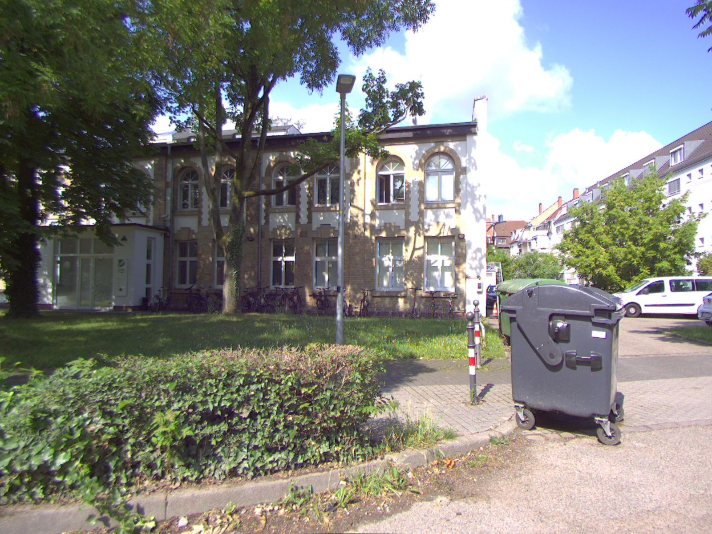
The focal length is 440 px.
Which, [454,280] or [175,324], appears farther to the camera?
[454,280]

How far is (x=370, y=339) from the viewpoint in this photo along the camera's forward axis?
8355 millimetres

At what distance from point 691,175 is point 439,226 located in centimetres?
3984

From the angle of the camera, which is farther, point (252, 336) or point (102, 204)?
point (102, 204)

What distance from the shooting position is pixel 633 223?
1075 inches

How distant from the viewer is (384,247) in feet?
65.9

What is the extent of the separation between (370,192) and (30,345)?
570 inches

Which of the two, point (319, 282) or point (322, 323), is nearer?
point (322, 323)

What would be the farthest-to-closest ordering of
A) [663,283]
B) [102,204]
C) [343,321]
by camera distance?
[663,283] > [102,204] > [343,321]

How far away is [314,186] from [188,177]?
6.93 metres

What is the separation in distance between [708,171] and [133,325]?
48511 mm

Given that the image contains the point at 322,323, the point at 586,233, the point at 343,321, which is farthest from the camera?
the point at 586,233

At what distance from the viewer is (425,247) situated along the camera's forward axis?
19.0m

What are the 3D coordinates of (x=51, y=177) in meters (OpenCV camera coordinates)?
(-11.91, -3.36, 17.12)

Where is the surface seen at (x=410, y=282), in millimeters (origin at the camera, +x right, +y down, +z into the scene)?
(2372, 663, 19056)

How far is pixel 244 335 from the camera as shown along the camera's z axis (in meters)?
8.68

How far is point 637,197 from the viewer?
96.6ft

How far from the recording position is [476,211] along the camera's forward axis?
1846 centimetres

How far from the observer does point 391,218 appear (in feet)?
63.7

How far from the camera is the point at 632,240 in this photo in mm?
29645

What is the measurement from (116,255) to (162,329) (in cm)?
1525

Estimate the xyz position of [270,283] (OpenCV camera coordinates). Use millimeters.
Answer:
(-4007, 750, 20510)

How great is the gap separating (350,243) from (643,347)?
12517 millimetres
